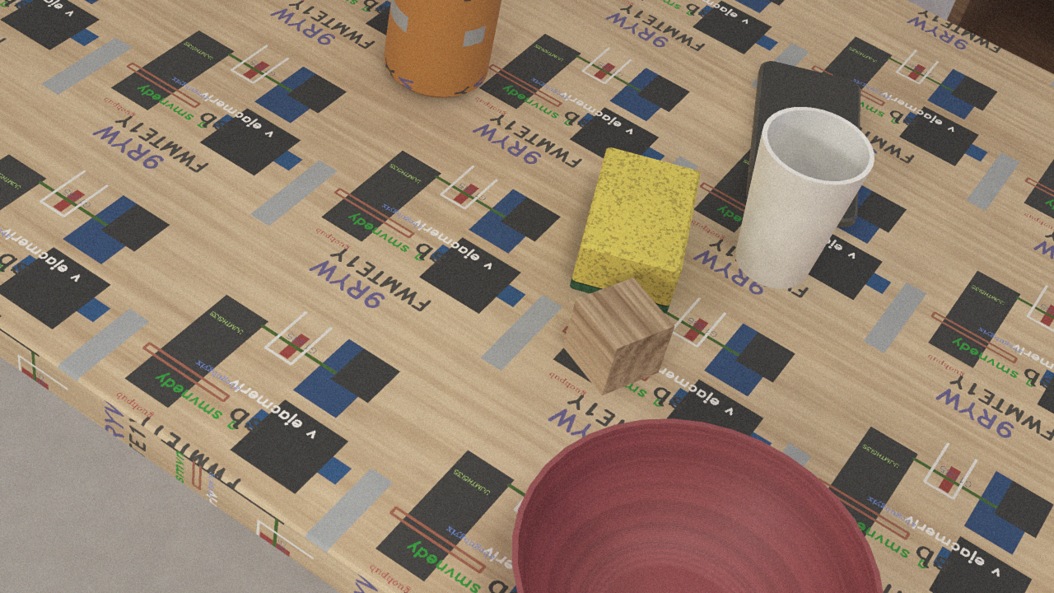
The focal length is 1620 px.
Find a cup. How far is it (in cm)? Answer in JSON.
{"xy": [795, 200], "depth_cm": 95.7}
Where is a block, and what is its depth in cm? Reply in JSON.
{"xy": [617, 336], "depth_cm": 91.2}
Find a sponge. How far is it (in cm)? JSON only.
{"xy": [637, 226], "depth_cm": 98.1}
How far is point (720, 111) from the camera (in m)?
1.13
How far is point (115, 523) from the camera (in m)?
1.89
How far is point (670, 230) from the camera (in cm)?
98.3
